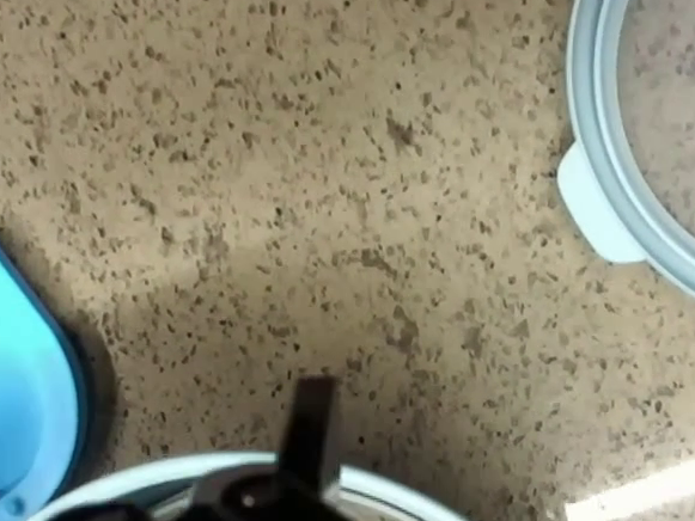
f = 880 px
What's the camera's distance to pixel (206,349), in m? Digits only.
0.344
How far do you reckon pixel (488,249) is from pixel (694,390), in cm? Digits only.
9.2
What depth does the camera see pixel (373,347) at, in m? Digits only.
0.333
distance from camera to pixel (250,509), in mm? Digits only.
111
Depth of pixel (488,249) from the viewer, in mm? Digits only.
325
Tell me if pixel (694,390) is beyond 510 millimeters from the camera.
No
